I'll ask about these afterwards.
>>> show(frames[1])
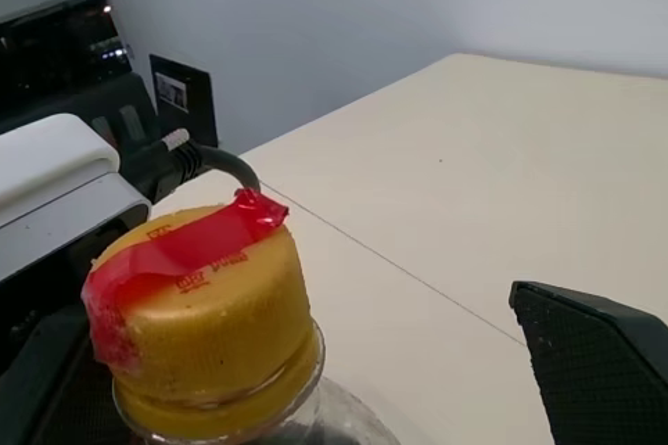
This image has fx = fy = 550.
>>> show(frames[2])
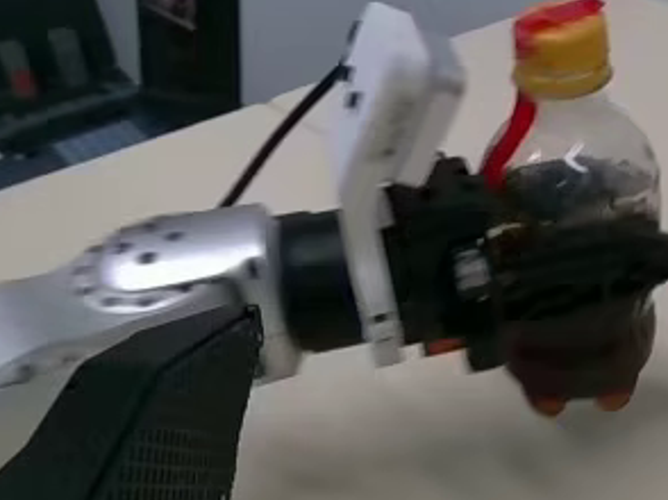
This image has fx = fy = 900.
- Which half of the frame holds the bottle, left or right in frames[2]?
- Right
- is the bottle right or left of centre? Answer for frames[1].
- Left
